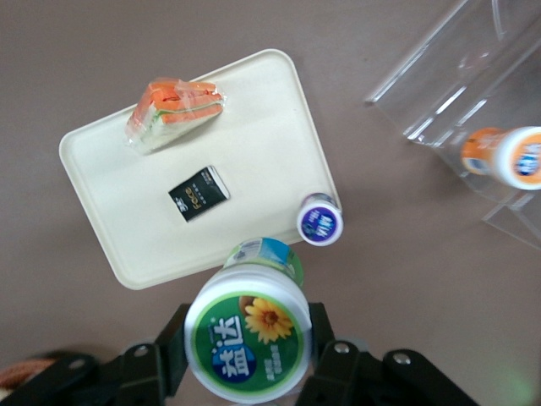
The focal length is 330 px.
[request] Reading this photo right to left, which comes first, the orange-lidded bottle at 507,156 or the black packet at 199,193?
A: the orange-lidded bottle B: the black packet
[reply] A: the orange-lidded bottle
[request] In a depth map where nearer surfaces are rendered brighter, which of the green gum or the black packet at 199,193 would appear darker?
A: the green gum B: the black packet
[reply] B: the black packet
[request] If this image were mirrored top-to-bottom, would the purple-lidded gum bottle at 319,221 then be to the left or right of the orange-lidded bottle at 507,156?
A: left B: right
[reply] A: left
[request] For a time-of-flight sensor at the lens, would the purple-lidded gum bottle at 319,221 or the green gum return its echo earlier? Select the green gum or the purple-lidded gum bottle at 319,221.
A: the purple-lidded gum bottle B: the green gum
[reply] B: the green gum
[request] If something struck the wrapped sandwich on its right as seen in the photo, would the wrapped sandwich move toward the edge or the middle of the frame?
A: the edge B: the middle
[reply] A: the edge
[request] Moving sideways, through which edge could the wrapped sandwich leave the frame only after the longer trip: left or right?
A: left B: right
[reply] B: right
